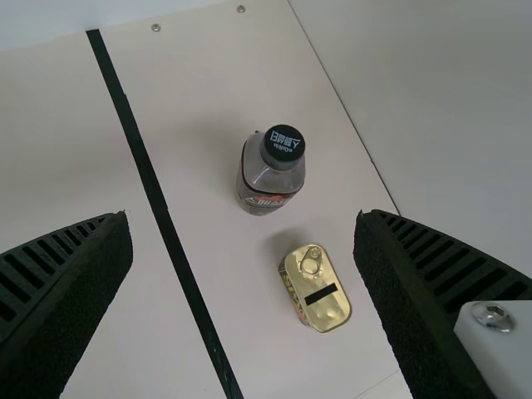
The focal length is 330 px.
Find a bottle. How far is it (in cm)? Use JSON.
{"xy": [270, 178], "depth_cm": 32.0}
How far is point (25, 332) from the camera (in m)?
0.063
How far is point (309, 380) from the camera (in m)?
0.397
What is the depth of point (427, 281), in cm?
7.8
